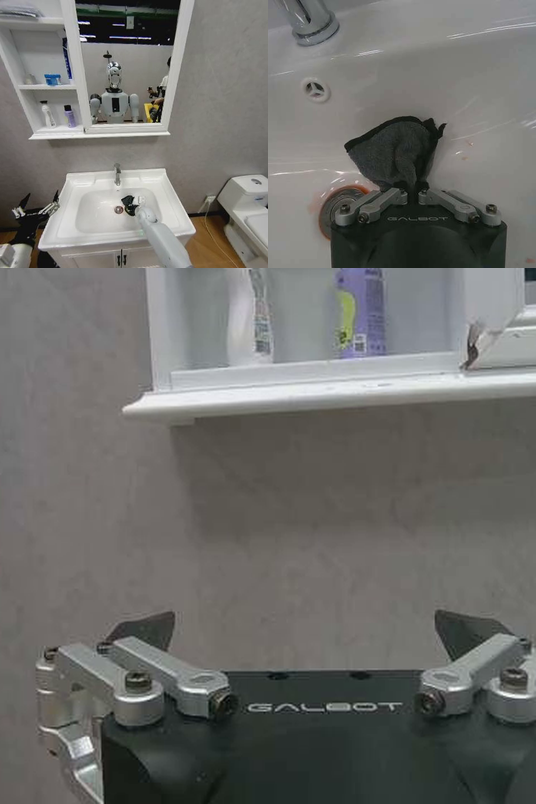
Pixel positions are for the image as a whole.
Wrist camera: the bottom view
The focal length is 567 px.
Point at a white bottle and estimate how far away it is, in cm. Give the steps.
Pixel: (249, 293)
Edge pixels: (227, 290), (266, 289)
Size in the image = sqrt((266 - 227)**2 + (290 - 289)**2) = 39 px
Physical size ~ 2.8 cm
Depth = focal length * physical size / size in the image = 567 * 2.8 / 39 = 40.7 cm
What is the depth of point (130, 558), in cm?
47.7
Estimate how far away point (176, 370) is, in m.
0.40
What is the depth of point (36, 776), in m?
0.50
